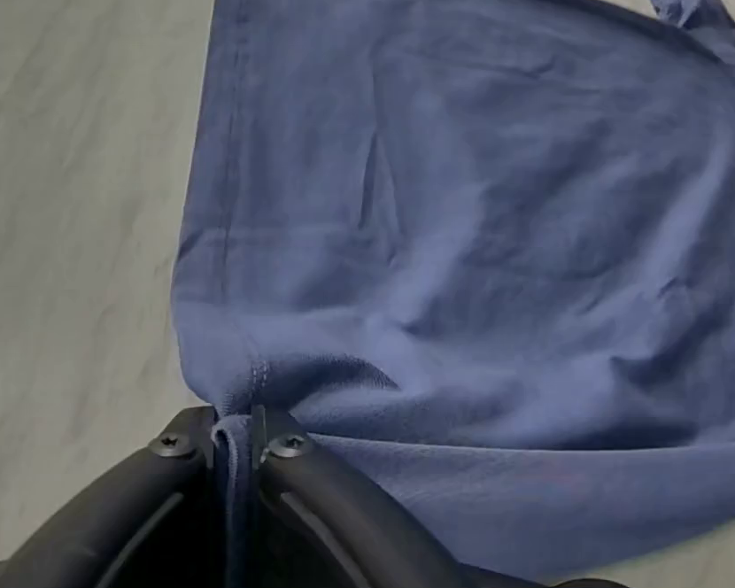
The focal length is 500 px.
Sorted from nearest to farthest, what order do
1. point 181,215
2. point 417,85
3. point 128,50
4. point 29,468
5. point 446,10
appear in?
point 29,468 < point 181,215 < point 128,50 < point 417,85 < point 446,10

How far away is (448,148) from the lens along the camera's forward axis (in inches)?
10.26

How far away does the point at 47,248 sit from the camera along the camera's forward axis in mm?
173

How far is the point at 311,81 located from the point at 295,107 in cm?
2.3

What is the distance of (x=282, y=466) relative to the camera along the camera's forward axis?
3.47 inches

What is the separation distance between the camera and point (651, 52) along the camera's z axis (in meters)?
0.400

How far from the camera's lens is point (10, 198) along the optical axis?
17.4 centimetres

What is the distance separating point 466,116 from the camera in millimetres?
276

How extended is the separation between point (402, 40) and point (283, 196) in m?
0.148

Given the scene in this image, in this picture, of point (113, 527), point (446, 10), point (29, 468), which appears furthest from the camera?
point (446, 10)

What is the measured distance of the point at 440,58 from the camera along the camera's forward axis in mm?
292

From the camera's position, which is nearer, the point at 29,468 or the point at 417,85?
the point at 29,468

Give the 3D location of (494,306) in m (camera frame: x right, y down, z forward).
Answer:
(0.056, 0.007, 0.222)

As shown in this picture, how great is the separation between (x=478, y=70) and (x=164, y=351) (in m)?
0.251

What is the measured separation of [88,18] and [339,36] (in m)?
0.152

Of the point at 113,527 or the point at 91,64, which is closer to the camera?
the point at 113,527

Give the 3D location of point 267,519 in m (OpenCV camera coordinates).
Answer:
(-0.016, 0.042, 0.087)

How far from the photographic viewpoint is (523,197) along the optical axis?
26.1cm

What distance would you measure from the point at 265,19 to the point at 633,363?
0.271m

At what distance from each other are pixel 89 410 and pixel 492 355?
15.6cm

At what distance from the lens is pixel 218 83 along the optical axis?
0.232 meters

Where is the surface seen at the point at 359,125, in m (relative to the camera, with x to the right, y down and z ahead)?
(-0.002, -0.085, 0.248)
